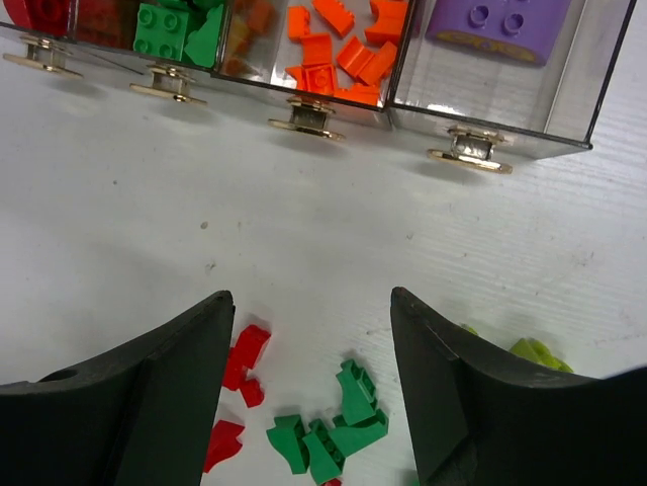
Operator: For someone facing the camera, would it be right to tell them the purple curved brick at pixel (520,29) is on their right compared to the thin green lego at pixel (286,435)?
[A] yes [B] no
Robot: [B] no
Operator: To push the green brick at pixel (165,29) away from the purple curved brick at pixel (520,29), should I put my hand on the right or left side of the green brick at pixel (165,29), as seen from the camera?
[A] right [B] left
Robot: [A] right
Operator: Suppose I rotate this shot 90° counterclockwise to make it portrait. Will the thin green lego at pixel (286,435) sit lower or higher in the frame than the green brick at pixel (165,29)?
[A] lower [B] higher
Robot: [B] higher
